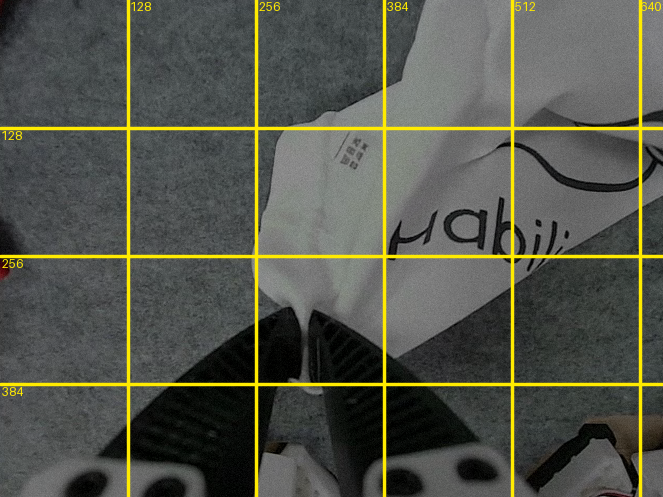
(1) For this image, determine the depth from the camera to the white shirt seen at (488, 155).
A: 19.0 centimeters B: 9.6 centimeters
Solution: A
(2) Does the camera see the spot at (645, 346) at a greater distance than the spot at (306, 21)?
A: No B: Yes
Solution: B
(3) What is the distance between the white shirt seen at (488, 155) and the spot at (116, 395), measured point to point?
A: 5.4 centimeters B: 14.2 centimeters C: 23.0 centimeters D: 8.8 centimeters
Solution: C
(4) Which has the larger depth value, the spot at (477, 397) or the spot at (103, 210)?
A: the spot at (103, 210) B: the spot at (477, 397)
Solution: B
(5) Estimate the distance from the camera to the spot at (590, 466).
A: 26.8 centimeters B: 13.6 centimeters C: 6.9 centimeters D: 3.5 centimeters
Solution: A
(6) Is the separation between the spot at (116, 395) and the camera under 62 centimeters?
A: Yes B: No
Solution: A
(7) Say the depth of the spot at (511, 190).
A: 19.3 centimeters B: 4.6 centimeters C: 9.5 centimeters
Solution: A
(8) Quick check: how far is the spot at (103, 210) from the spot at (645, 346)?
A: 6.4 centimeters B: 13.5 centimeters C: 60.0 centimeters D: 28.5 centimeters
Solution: D
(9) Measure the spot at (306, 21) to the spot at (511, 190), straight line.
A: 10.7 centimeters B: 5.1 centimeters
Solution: A
